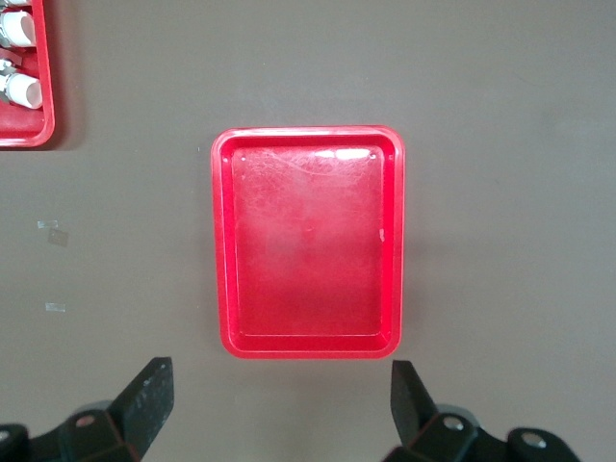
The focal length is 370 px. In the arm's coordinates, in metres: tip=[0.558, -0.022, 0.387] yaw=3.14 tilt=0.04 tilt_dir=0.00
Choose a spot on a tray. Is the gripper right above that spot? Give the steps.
Tray: pixel (309, 197)
Spot straight below the gripper: (311, 242)
Error right in the image ~ -0.002 m
Error up in the image ~ 0.065 m
Image right, in the arm's axes = (cos(yaw), sin(yaw)) = (cos(3.14), sin(3.14)) = (-1.000, 0.002)
Image up, in the arm's axes = (-sin(yaw), cos(yaw)) = (-0.002, -1.000)
Move = error right * image right + error up * image up = -0.002 * (-1.000, 0.002) + 0.065 * (-0.002, -1.000) = (0.002, -0.065) m
New position = tip + move = (0.558, -0.022) + (0.002, -0.065) = (0.560, -0.087) m
Distance to move = sqrt(0.002**2 + (-0.065)**2) = 0.065 m
Lined up (within 0.02 m)? 0.065 >= 0.02, so no
